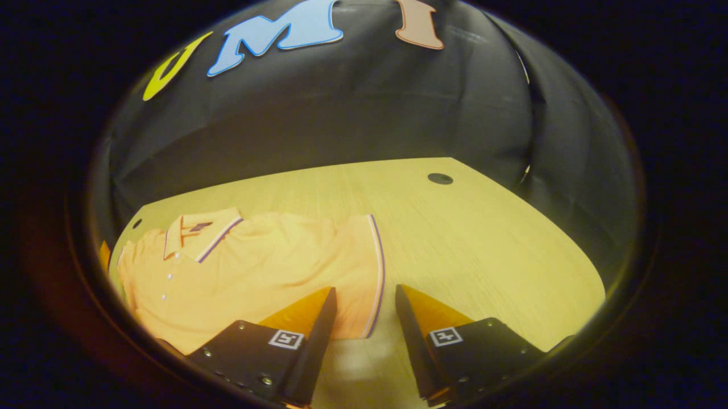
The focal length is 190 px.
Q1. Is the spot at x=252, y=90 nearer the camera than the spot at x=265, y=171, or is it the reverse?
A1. The spot at x=252, y=90

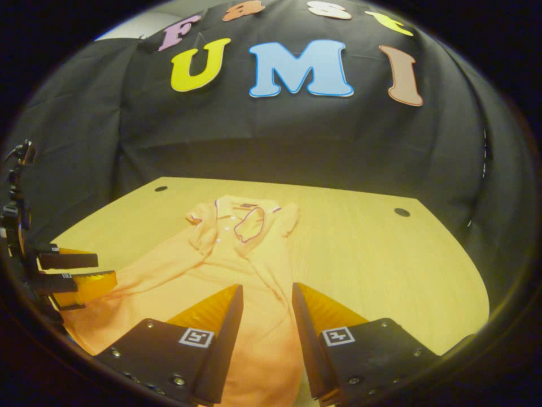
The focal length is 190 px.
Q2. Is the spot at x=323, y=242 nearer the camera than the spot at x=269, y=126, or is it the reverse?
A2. The spot at x=323, y=242

